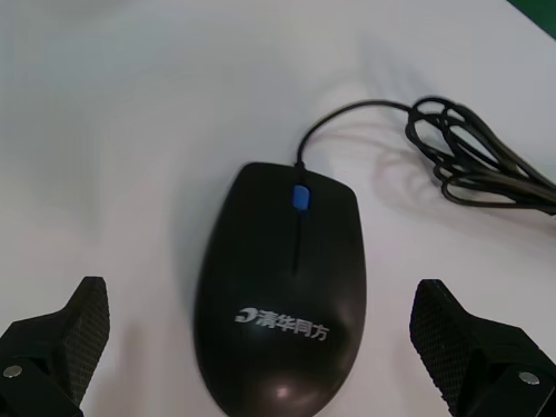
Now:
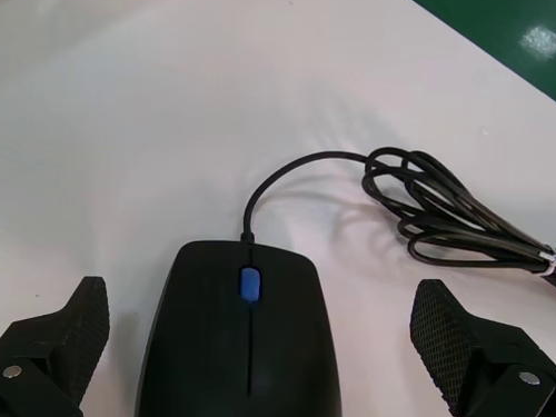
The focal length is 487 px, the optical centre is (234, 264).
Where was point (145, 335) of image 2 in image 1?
[211, 237]
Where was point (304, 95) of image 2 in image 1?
[355, 51]
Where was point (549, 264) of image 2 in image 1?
out of view
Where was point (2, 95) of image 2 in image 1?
[92, 31]
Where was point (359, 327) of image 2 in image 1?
[393, 250]
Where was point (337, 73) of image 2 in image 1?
[387, 35]
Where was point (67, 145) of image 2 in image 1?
[147, 77]
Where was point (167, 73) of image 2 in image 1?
[234, 23]
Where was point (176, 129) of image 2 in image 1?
[241, 72]
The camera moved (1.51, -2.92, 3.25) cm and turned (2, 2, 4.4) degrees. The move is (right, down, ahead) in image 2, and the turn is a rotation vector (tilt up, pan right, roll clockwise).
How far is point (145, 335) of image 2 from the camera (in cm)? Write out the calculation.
Same point in image 1: (211, 237)
Lens distortion: small
Corrected for the turn = (211, 237) rotated by (-2, -2, -4.4) degrees = (193, 256)
Parallax in y = 256 - 335 = -79 px
Pixels from centre = 256 - 264 = -8 px
Depth = (focal length * move down - pixels from centre * move ahead) / parallax = (487 * (-2.92) - (-8) * 3.25) / (-79) = (-1422.04 - (-26)) / (-79) = -1396.04 / (-79) = 17.7 cm
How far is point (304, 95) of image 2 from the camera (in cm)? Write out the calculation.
Same point in image 1: (355, 51)
Lens distortion: small
Corrected for the turn = (355, 51) rotated by (-2, -2, -4.4) degrees = (320, 65)
Parallax in y = 65 - 95 = -30 px
Pixels from centre = 65 - 264 = -199 px
Depth = (focal length * move down - pixels from centre * move ahead) / parallax = (487 * (-2.92) - (-199) * 3.25) / (-30) = (-1422.04 - (-646.75)) / (-30) = -775.29 / (-30) = 25.8 cm
